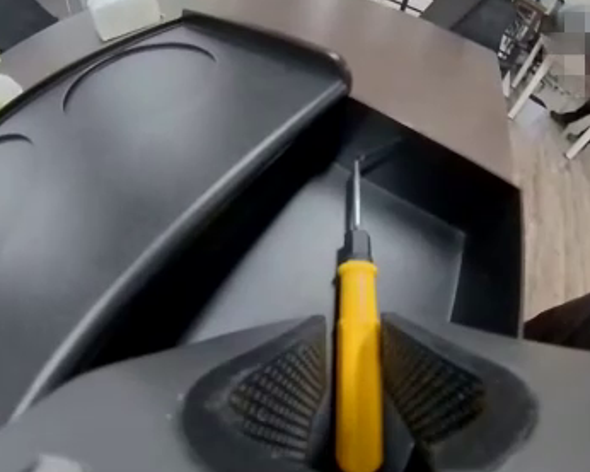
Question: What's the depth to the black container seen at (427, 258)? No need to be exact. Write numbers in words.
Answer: One hundred forty-seven millimetres.

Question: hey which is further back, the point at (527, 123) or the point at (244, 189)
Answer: The point at (527, 123).

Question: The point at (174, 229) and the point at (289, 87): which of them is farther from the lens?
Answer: The point at (289, 87).

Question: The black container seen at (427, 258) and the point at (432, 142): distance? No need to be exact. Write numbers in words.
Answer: Seventy-two millimetres.

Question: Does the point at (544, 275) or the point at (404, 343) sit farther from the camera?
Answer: The point at (544, 275).

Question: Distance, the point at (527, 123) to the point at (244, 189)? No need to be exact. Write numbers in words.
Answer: Two thousand eight hundred twenty-nine millimetres.

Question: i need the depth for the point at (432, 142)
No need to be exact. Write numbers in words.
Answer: One hundred twenty millimetres.

